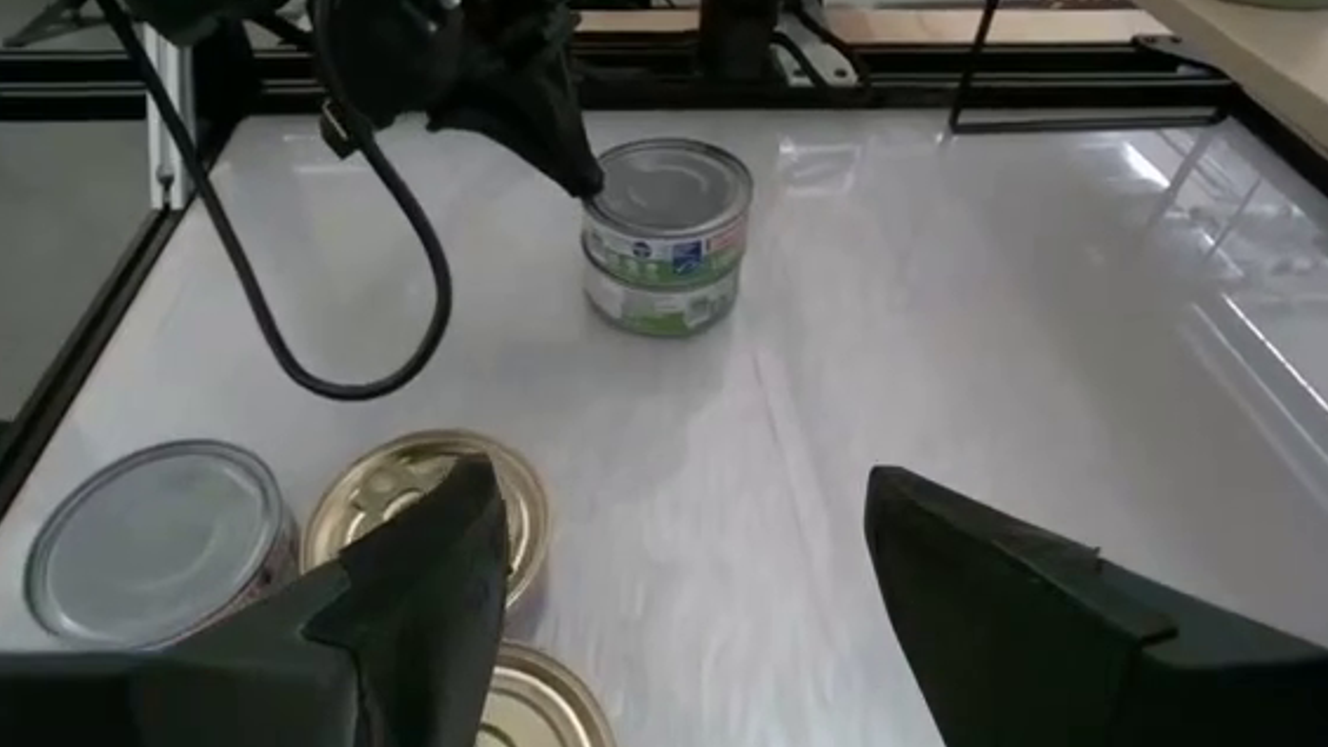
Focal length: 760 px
Straight-line distance, the ridged gold lid at (392, 477) to the silver-lidded tin at (168, 543)? No need to be exact.
Answer:
They're about 8 cm apart.
To pick up the green-labelled tin at (669, 213), how wide is it across? No need to be exact.
Answer:
8 cm
Given the silver-lidded tin at (168, 543) and the green-labelled tin at (669, 213), return the one closer to the camera.
Answer:
The silver-lidded tin is in front.
